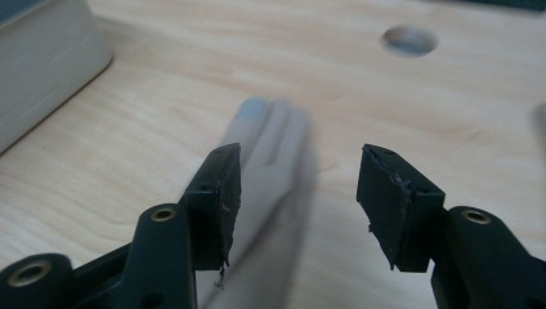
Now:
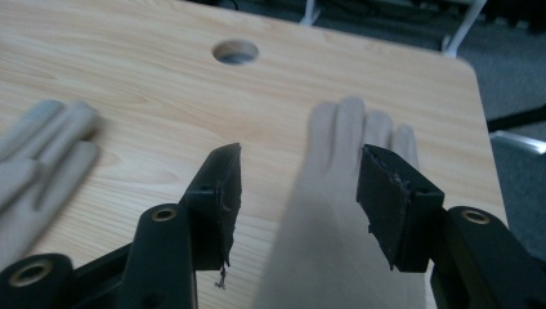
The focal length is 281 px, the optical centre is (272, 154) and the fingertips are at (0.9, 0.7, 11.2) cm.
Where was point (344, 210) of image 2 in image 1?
out of view
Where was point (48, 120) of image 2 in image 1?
[264, 122]
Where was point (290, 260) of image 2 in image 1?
out of view
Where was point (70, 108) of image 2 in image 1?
[281, 108]
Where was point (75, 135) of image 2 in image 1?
[302, 138]
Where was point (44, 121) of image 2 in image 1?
[261, 124]
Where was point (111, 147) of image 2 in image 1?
[328, 150]
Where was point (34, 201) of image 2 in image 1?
[292, 209]
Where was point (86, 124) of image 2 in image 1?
[306, 125]
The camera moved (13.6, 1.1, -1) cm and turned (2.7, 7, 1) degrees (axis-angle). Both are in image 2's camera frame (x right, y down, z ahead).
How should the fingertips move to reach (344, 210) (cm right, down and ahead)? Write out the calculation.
Match in image 1: out of view, so can't triangulate
Estimated depth ≈ 18.9 cm
Right of the camera = (x − centre x) × depth / focal length = (344 − 272) × 18.9 / 281 = 4.8 cm
Down from the camera = (y − centre y) × depth / focal length = (210 − 154) × 18.9 / 281 = 3.8 cm
From the fingertips = (right, down, depth) − fingertips = (4.8, 3.8, 18.9) − (0.9, 0.7, 11.2) = (3.9, 3.1, 7.7) cm
Would the fingertips close on that exact spot? no
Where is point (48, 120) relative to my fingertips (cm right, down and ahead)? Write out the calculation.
Match in image 1: (264, 122)
Lens distortion: small
Without the rotation = (264, 122) rotated by (-2.7, -7, -1) degrees = (229, 136)
Parallax in x = 229 − 48 = 181 px
Pixels from centre = 229 − 272 = -43 px
Depth = (focal length × move right − pixels from centre × move ahead) / parallax = (281 × 13.6 − (-43) × (-1)) / 181 = (3821.6 − 43) / 181 = 3778.6 / 181 = 20.9 cm
Right of the camera ≈ -16.9 cm
Down from the camera ≈ -2.5 cm
From the fingertips = (right, down, depth) − fingertips = (-16.9, -2.5, 20.9) − (0.9, 0.7, 11.2) = (-17.8, -3.2, 9.7) cm
Would the fingertips close on that exact spot? no
